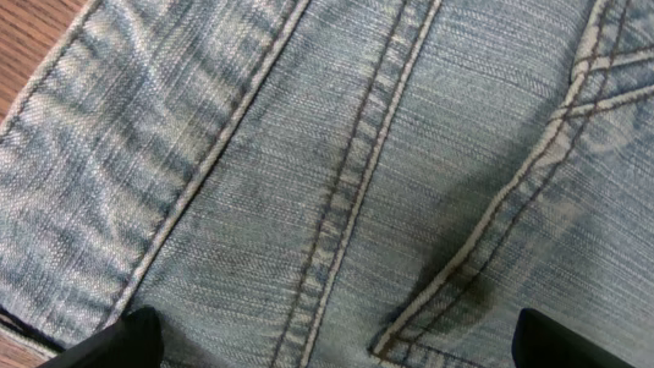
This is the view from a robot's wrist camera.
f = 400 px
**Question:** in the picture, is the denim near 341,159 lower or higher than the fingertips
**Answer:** The denim near 341,159 is higher in the picture.

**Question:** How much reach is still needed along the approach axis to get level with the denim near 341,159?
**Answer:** 0.023 m ahead.

